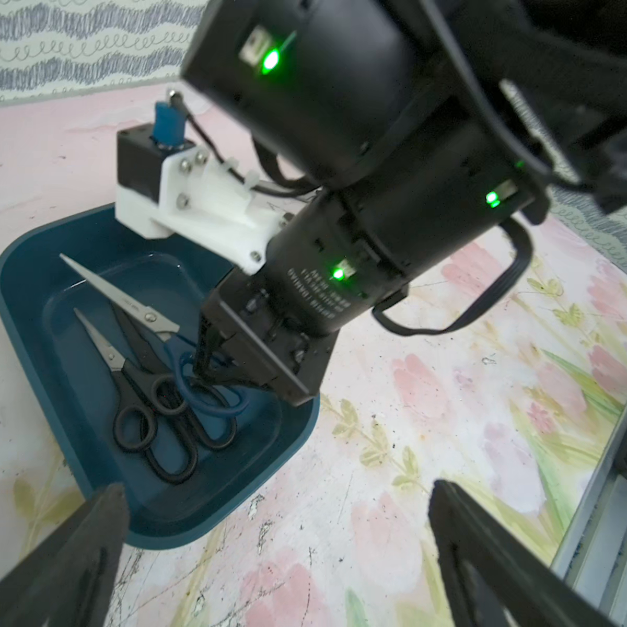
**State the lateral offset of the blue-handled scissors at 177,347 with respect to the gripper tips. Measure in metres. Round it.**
0.09 m left

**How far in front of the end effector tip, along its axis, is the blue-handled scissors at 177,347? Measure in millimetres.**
204 mm

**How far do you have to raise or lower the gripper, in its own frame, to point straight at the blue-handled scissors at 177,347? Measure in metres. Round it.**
0.09 m down

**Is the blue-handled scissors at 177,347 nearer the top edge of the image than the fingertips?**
yes

